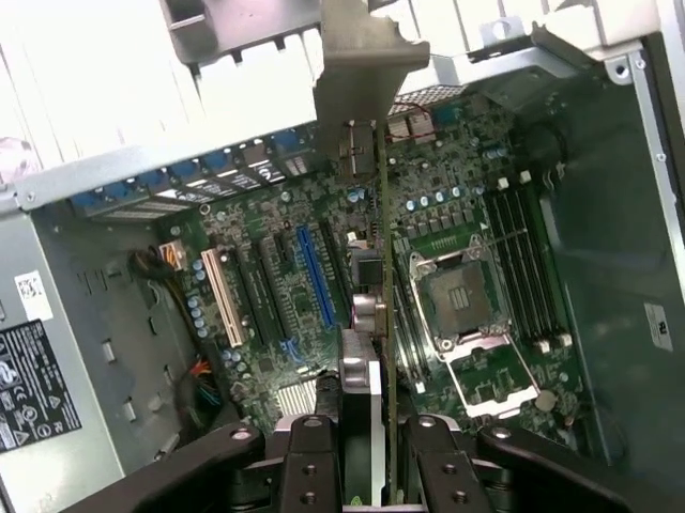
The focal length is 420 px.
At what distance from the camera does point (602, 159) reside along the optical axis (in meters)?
0.266

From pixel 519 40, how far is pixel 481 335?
238mm

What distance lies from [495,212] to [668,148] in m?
0.151

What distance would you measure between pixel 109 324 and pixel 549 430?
382 millimetres

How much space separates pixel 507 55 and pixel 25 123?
0.402m

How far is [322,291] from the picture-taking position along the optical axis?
36.5 centimetres

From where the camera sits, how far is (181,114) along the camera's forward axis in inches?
14.78

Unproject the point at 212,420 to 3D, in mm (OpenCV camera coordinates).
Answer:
(-100, 124, 326)

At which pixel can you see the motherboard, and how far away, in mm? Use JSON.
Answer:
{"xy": [274, 293], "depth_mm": 371}

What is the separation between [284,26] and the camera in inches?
14.49

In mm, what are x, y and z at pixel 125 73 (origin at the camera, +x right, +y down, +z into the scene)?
(-192, -168, 372)

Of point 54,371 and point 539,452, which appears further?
point 54,371

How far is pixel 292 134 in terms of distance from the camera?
0.246 m

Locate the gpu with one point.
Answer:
[367,278]

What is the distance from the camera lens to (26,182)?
0.699ft

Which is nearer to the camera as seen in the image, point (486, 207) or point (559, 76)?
point (559, 76)

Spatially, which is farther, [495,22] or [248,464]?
[495,22]

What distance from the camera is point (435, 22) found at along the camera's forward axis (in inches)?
14.72

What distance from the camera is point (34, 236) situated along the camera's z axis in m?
0.219
